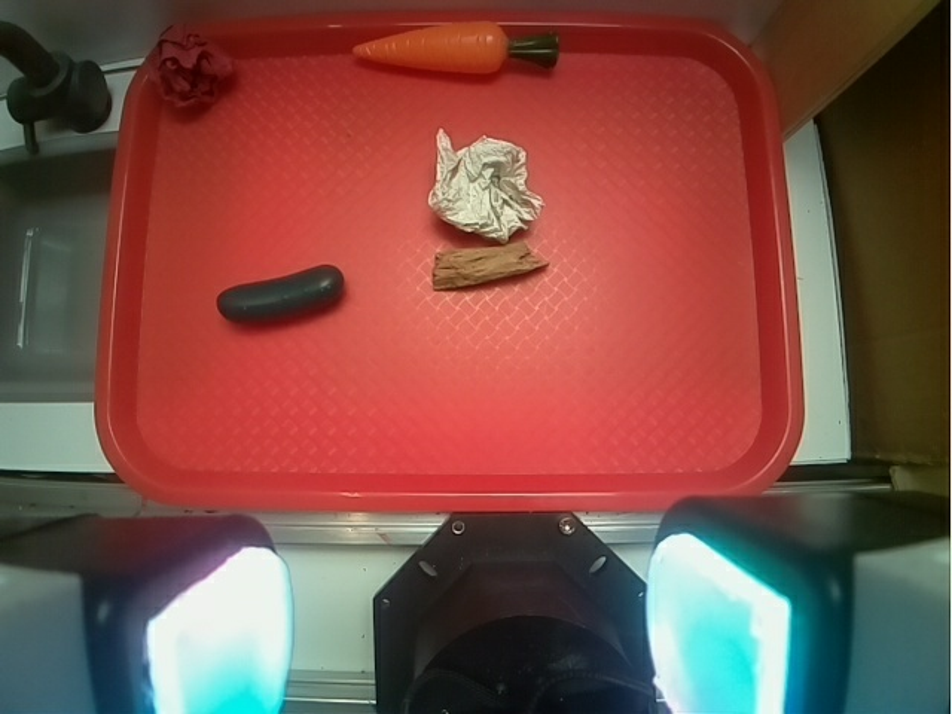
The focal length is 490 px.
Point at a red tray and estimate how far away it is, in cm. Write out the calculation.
Pixel: (446, 432)
Opposite edges: (106, 263), (792, 263)
Span in pixels = 792 − 106 = 686 px
Real span ≈ 41.0 cm
Distance = focal length × real span ÷ span in pixels = 490 × 41.0 ÷ 686 = 29.3 cm
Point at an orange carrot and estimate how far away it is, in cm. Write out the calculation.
Pixel: (446, 49)
Opposite edges: (356, 48), (557, 48)
Span in pixels = 557 − 356 = 201 px
Real span ≈ 12.4 cm
Distance = focal length × real span ÷ span in pixels = 490 × 12.4 ÷ 201 = 30.2 cm
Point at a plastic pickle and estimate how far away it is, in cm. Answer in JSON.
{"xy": [280, 293], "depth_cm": 27.6}
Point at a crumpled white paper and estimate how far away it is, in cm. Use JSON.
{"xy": [484, 186], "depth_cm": 27.3}
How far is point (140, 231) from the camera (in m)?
0.30
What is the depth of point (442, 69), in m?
0.30
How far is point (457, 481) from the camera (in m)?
0.28
